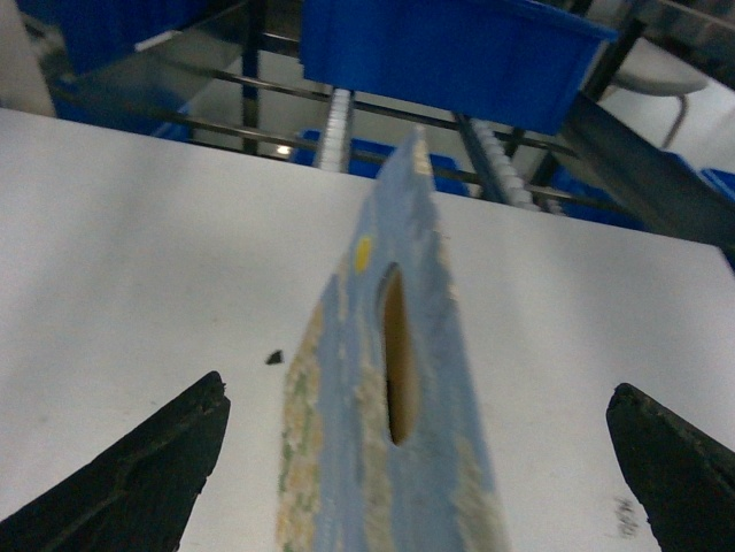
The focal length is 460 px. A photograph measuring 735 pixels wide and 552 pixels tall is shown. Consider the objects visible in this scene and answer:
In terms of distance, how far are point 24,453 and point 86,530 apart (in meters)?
0.19

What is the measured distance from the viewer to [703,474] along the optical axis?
75mm

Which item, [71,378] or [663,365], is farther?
[663,365]

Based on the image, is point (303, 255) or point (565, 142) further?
point (565, 142)

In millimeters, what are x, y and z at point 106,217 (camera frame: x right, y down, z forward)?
(-177, -44, 295)

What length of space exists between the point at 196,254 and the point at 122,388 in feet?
0.31

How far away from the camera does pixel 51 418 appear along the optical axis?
0.21 metres

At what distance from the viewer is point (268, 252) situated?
0.996ft

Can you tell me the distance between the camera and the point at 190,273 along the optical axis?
0.924ft

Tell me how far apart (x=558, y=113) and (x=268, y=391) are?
2.385 ft

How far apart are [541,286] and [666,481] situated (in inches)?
10.42

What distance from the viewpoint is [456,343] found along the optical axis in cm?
8.9

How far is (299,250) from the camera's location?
1.018 ft

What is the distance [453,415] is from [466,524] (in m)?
0.02

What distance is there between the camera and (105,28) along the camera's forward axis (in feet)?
1.86

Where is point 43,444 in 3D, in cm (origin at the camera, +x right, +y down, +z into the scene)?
(-15.3, 7.2, 20.7)

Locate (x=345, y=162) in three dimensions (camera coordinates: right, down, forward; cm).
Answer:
(-3.9, -14.4, 53.8)

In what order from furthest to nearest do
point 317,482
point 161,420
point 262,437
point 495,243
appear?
1. point 495,243
2. point 262,437
3. point 317,482
4. point 161,420

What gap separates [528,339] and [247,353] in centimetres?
17.8

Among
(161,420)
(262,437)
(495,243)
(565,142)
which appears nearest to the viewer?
(161,420)

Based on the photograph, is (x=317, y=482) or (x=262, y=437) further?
(x=262, y=437)

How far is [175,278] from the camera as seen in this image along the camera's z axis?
277mm

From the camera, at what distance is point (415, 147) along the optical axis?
0.430 feet
